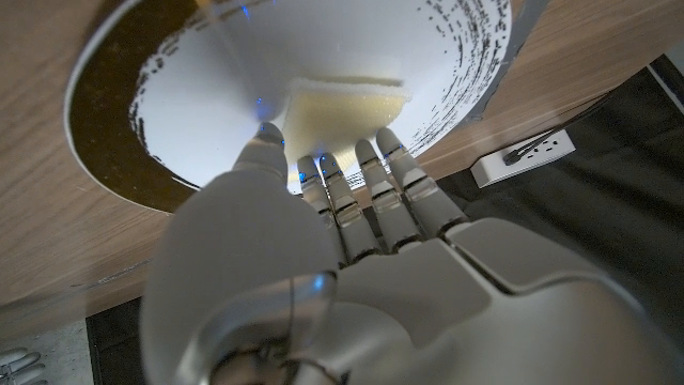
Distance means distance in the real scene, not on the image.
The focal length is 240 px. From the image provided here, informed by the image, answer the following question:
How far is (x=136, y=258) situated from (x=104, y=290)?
0.22 m

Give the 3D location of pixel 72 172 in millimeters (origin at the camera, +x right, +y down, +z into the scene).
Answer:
(-157, -14, 141)

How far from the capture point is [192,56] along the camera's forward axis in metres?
0.10

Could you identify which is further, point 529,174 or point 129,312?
point 129,312

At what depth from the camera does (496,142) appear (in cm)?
39.7

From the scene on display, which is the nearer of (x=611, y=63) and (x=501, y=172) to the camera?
(x=611, y=63)

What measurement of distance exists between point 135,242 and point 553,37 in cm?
43.6

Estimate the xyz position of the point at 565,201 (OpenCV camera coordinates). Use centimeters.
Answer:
(44.2, 0.5, 45.9)

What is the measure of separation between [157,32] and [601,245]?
0.66 meters

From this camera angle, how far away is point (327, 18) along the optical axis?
96 mm

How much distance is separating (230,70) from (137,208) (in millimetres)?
167

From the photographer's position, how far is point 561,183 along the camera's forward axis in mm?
465

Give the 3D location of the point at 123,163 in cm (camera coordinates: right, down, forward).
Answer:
(-11.9, -1.8, 13.3)

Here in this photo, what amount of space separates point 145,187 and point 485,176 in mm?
513

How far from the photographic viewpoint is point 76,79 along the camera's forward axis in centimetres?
8.9

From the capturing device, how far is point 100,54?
0.09 metres

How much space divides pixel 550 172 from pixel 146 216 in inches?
25.96

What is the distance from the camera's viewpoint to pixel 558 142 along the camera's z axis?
0.42 meters

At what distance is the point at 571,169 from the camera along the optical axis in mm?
462

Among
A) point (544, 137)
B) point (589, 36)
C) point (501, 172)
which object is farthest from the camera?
point (501, 172)

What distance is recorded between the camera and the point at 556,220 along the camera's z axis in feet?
1.51

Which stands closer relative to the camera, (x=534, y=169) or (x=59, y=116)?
(x=59, y=116)

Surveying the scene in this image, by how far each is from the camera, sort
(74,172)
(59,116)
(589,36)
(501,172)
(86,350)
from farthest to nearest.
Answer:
1. (86,350)
2. (501,172)
3. (589,36)
4. (74,172)
5. (59,116)
